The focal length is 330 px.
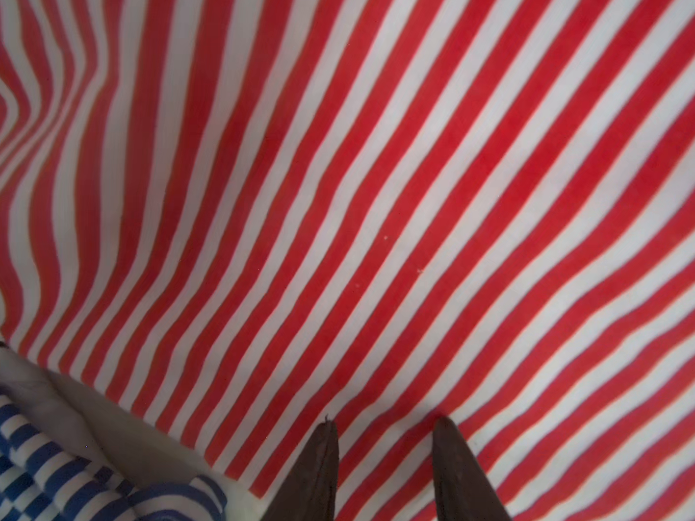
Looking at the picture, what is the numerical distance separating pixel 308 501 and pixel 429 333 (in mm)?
46

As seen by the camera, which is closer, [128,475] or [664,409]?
[664,409]

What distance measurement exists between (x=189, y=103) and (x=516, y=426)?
0.122m

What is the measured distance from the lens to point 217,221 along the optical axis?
0.334ft

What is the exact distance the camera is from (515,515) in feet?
0.306

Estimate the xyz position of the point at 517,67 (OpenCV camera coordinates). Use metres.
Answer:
(0.037, -0.039, 0.068)

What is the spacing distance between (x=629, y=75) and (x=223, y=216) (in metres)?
0.104

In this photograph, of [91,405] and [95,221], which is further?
[91,405]

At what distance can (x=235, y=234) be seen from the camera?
101mm

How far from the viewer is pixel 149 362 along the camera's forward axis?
122 millimetres

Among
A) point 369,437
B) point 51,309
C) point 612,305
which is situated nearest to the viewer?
point 612,305

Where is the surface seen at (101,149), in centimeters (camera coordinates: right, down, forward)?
(-7.3, -3.1, 10.6)

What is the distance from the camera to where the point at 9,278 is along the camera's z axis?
12.6 cm

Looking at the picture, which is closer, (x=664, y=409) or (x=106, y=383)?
(x=664, y=409)

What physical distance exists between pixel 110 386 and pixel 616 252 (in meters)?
0.166

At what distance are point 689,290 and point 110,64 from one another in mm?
156

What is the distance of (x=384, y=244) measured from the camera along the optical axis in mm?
87

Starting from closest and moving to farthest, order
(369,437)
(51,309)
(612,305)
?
(612,305)
(369,437)
(51,309)

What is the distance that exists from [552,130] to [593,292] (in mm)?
38

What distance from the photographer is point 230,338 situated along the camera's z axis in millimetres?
110

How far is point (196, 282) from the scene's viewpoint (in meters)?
0.110

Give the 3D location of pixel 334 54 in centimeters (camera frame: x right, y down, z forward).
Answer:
(-0.3, -4.6, 7.9)

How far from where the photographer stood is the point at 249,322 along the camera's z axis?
0.349 feet
